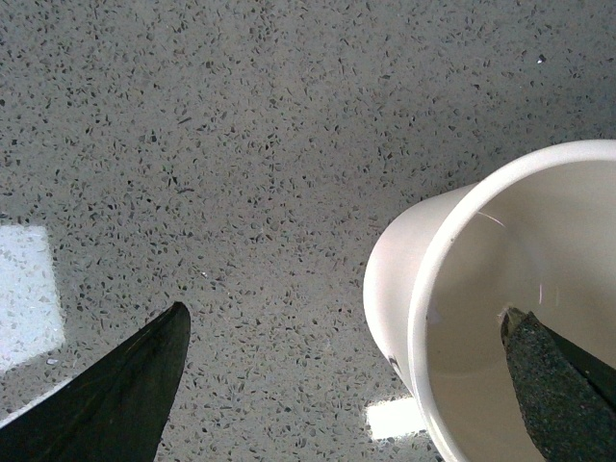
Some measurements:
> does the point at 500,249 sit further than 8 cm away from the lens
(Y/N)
Y
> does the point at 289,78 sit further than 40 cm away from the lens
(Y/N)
N
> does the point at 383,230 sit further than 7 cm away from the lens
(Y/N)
Y
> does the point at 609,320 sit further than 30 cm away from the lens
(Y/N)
N
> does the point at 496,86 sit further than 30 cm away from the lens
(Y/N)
N
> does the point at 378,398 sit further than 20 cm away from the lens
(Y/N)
N
